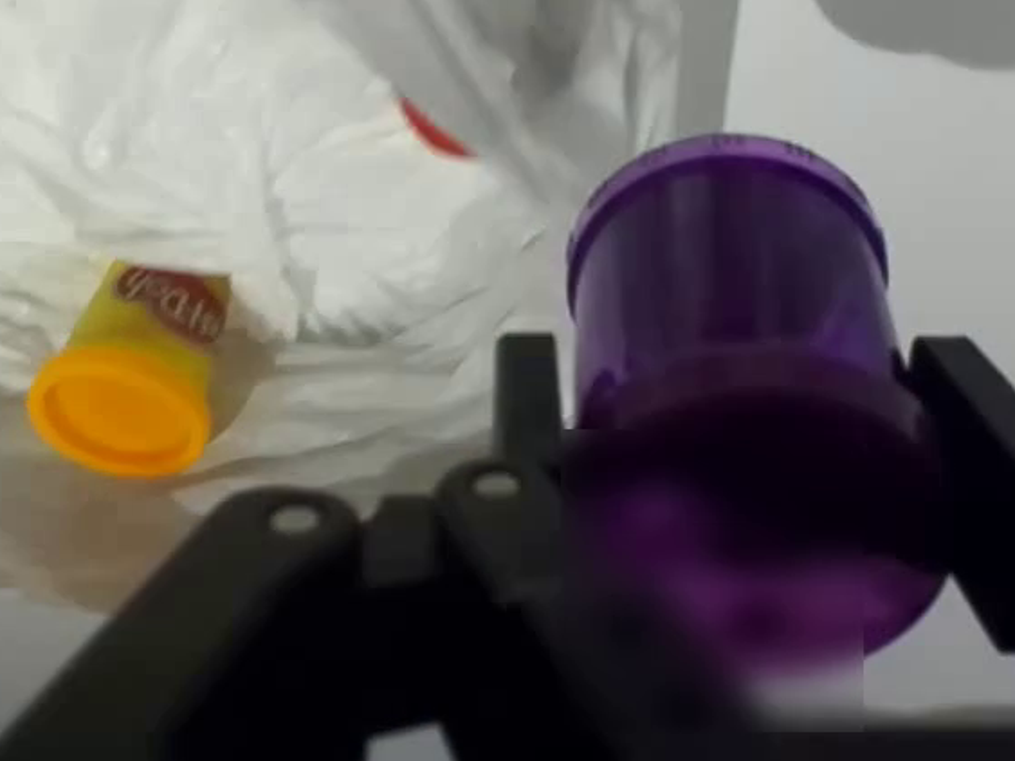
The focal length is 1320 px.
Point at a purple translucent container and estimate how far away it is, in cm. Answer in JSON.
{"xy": [752, 482], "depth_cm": 13.8}
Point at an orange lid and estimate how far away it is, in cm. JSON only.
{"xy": [119, 413], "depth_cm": 37.8}
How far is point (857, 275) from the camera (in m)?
0.16
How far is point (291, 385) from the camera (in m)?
0.40
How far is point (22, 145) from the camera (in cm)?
37.3
